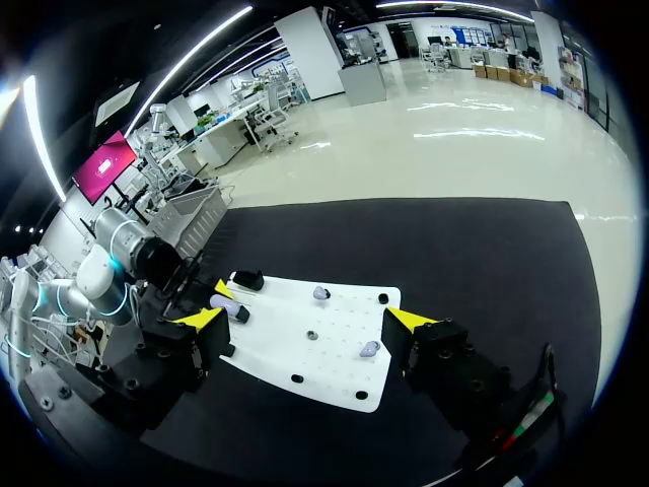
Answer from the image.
Would you say point x=254, y=99 lies more than 2m from where the camera is? Reply YES or NO.

YES

Would you say point x=178, y=98 lies more than 3m from where the camera is? Reply YES or NO.

YES

Would you say point x=455, y=199 lies more than 0.1m from where the camera is? Reply YES or NO.

YES

Would you say point x=417, y=171 lies more than 3m from where the camera is? Reply YES or NO.

NO

